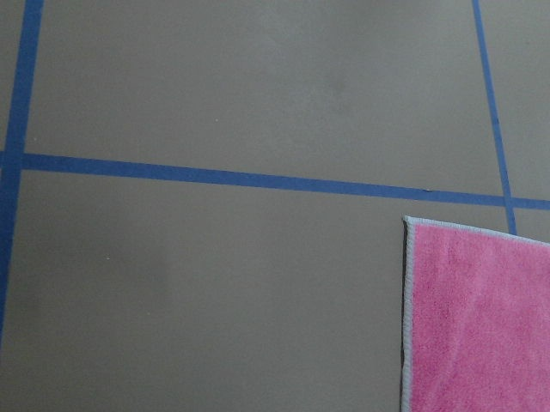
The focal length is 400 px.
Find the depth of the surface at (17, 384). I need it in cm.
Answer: I'd say 21.2 cm.
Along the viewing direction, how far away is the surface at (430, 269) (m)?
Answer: I'd estimate 0.325 m.
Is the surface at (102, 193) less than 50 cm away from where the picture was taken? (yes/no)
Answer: yes
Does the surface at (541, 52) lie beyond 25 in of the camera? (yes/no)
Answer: no
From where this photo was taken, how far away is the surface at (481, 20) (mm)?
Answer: Maybe 419 mm.
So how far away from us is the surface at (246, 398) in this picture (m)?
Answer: 0.255 m.
